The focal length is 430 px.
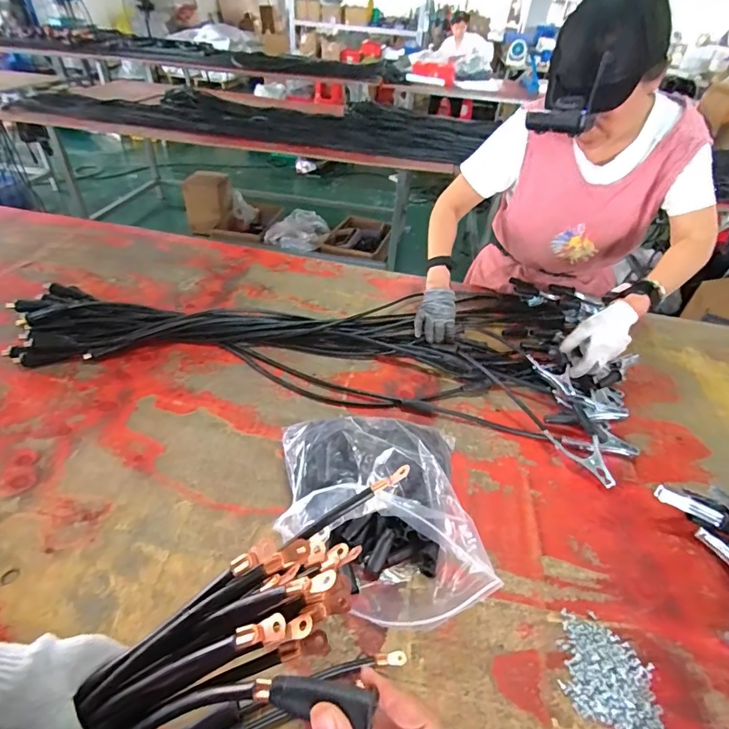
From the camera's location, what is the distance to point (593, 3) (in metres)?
0.657

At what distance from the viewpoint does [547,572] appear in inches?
24.40

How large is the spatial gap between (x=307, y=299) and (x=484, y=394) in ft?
1.702

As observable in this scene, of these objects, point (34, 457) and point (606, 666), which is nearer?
point (606, 666)

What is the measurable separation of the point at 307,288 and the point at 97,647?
922mm

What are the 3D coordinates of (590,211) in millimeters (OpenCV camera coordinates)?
(489, -332, 930)

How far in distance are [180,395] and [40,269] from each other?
2.197 ft

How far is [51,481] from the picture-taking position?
2.218 feet

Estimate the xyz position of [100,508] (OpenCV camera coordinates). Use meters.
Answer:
(-0.399, 0.217, 0.648)

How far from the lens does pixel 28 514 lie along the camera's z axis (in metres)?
0.629

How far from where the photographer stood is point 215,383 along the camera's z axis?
858 mm

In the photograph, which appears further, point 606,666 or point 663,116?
point 663,116

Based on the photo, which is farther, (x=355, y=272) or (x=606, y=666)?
(x=355, y=272)

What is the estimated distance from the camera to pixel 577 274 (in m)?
1.078

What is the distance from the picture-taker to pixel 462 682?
51.1cm

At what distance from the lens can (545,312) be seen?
42.01 inches

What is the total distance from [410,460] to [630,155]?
0.761 meters

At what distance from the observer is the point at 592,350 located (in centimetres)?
82.3

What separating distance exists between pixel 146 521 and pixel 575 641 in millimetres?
609

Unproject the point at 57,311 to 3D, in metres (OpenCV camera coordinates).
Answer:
(-0.657, -0.114, 0.921)

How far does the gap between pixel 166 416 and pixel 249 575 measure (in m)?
0.560

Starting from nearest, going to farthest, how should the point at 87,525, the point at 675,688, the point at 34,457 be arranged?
the point at 675,688 < the point at 87,525 < the point at 34,457

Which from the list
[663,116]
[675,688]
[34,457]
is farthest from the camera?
[663,116]
